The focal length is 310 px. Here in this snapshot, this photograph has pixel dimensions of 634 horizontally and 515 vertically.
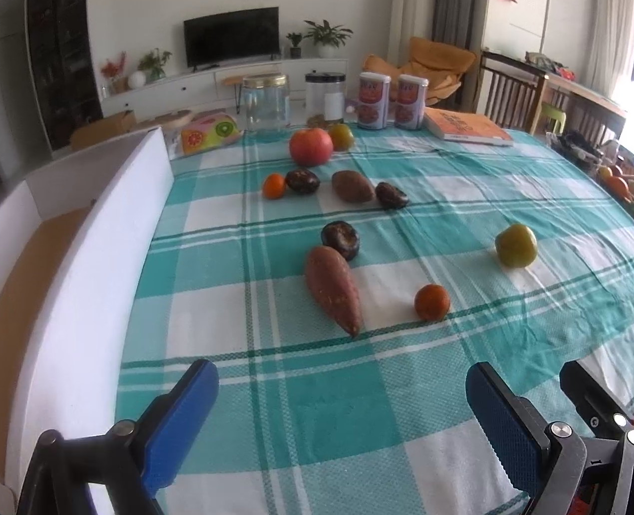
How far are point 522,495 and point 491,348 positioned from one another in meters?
0.134

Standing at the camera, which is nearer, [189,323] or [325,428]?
[325,428]

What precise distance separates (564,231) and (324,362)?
415 mm

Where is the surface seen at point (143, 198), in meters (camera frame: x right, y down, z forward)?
(-0.213, -0.074, 0.331)

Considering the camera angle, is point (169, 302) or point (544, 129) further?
point (544, 129)

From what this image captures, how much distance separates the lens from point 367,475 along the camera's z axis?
6.52 inches

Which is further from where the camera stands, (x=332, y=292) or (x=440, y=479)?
(x=332, y=292)

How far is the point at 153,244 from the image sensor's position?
0.344 meters

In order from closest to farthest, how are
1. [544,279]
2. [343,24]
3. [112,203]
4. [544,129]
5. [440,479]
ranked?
[440,479]
[112,203]
[544,279]
[544,129]
[343,24]

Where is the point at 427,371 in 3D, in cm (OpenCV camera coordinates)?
(8.6, 9.0, 22.0)

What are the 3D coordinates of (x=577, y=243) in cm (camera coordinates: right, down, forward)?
(38.9, -2.9, 34.0)

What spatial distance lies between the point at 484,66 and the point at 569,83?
72.6cm

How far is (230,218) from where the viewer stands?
1.233 feet

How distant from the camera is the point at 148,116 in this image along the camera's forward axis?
2.343 metres

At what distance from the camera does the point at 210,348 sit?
0.243 metres

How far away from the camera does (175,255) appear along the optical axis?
0.328m

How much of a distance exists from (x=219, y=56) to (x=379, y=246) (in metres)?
2.840

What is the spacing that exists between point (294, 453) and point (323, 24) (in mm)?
3073

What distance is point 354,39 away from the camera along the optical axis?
2.370 m

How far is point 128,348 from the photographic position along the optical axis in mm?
238

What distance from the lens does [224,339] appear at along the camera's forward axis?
9.81 inches

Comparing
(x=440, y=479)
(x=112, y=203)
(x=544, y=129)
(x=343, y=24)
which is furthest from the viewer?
(x=343, y=24)

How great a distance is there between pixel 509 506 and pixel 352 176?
380 millimetres
